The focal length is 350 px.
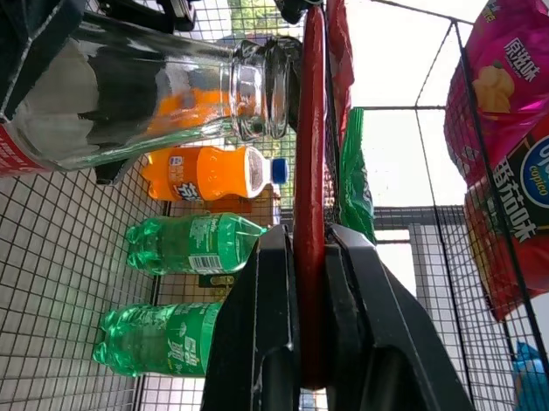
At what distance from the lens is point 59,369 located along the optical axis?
252mm

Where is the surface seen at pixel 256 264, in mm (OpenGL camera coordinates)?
(-4, -12, -72)

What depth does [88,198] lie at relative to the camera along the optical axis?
0.288 meters

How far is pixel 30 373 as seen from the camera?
224 millimetres

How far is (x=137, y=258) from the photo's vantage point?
0.343m

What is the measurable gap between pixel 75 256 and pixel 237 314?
26.1 cm

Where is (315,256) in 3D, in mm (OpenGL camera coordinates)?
(8, -11, -72)

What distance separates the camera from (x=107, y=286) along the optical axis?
318 millimetres

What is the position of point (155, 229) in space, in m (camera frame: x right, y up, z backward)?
(-0.120, -0.025, -0.345)

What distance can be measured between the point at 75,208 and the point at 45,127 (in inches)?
7.62

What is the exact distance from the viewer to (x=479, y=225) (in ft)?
1.001

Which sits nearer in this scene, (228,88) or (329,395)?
(329,395)

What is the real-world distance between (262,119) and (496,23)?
281 millimetres

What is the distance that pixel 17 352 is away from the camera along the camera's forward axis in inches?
8.41

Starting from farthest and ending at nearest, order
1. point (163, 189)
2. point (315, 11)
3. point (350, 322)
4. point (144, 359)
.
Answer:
point (163, 189) → point (144, 359) → point (315, 11) → point (350, 322)

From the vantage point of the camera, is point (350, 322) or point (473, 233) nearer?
point (350, 322)

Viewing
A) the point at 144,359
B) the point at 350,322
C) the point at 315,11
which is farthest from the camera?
the point at 144,359

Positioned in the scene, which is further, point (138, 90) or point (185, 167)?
point (185, 167)

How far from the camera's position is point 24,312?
0.218m

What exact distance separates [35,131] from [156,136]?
3.5 centimetres

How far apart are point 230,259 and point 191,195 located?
89 millimetres

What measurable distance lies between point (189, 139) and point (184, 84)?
0.020 meters

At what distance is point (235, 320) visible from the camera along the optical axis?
0.062 metres
